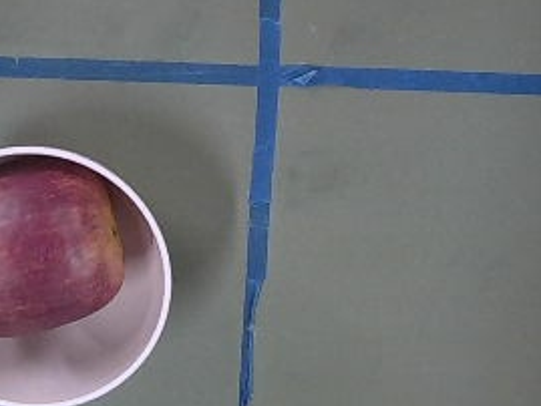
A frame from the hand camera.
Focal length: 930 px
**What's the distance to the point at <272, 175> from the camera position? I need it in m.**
About 0.448 metres from the camera.

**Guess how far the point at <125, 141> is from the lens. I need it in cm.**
Looks like 44.0 centimetres.

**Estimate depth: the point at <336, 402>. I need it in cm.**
About 47.9 centimetres from the camera.

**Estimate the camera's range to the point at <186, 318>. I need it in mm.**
It's roughly 465 millimetres from the lens.

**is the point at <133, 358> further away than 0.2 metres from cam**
Yep

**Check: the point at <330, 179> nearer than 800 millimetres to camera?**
Yep

